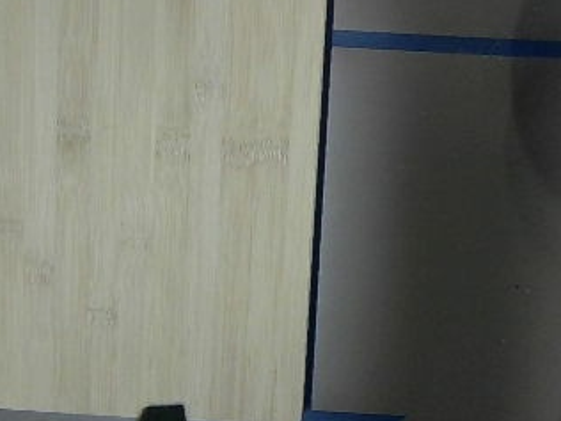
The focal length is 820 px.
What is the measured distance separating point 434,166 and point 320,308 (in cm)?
11.2

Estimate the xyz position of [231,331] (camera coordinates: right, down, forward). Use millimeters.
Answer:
(-28, 72, 509)

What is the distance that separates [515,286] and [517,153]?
0.08 meters

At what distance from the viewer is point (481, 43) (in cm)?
46.1

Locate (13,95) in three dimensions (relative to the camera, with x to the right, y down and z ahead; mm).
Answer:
(-152, -67, 485)

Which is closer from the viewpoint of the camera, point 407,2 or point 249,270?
point 407,2

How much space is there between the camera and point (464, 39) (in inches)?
18.17

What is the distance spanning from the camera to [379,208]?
49.2 centimetres

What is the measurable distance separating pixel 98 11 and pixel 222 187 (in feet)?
0.40

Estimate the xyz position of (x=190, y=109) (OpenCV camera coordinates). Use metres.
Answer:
(-0.051, -0.058, 0.475)

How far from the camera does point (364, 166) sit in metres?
0.49

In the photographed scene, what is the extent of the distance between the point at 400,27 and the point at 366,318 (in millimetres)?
179

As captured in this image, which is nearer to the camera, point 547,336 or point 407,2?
point 407,2

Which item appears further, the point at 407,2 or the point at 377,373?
the point at 377,373

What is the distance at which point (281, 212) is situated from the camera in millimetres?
486

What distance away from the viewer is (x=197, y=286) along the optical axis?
0.50 m

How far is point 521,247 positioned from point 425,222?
60 mm

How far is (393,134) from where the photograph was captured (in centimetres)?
48.0

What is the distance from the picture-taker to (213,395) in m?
0.52

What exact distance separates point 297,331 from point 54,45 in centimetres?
21.8

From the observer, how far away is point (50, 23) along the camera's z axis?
0.47m
